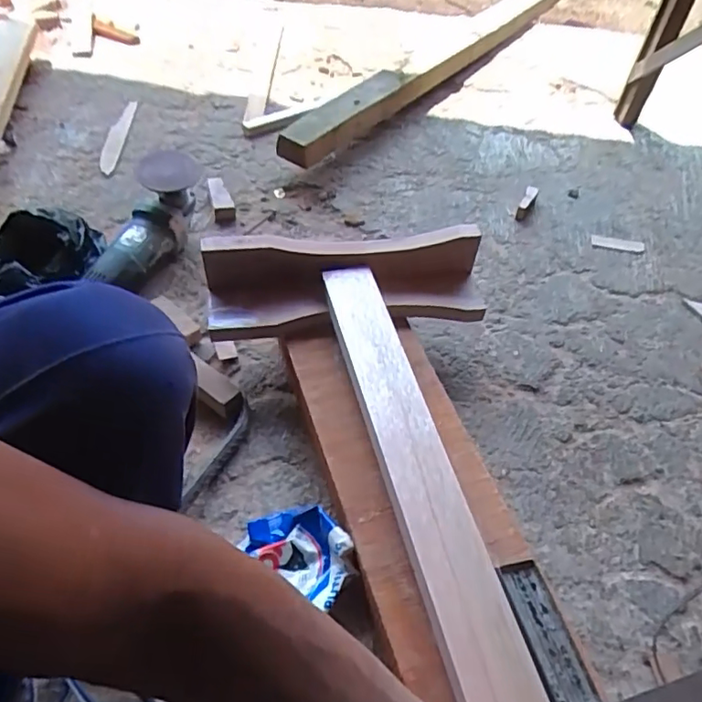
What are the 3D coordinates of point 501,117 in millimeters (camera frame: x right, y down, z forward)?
(305, -473, 1157)

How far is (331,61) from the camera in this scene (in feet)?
4.123

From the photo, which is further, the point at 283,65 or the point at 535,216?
the point at 283,65

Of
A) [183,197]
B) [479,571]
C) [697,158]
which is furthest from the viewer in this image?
[697,158]

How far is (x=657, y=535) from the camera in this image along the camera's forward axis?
0.608 metres

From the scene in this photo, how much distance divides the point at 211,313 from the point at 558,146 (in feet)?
2.523

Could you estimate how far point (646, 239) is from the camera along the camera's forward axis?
2.999ft

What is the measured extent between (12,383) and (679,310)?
2.754 ft

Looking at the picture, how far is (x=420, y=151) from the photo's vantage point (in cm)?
103.5

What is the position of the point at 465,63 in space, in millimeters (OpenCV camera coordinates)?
(250, -625, 1242)

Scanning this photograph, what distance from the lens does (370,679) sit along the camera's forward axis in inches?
12.37

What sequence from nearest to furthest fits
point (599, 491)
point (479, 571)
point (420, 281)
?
point (479, 571), point (599, 491), point (420, 281)

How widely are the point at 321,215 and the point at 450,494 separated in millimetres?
576

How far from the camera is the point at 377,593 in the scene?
500 mm

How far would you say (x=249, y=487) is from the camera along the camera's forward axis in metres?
0.627

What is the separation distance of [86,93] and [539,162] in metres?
0.892

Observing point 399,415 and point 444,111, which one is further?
point 444,111

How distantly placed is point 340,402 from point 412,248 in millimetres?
208

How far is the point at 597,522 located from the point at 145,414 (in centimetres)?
51.4

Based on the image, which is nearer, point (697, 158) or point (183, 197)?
point (183, 197)

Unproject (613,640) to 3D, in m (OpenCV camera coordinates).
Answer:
(0.249, 0.274, 0.541)

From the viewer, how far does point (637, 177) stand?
1028mm

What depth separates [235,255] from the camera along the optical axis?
2.114ft
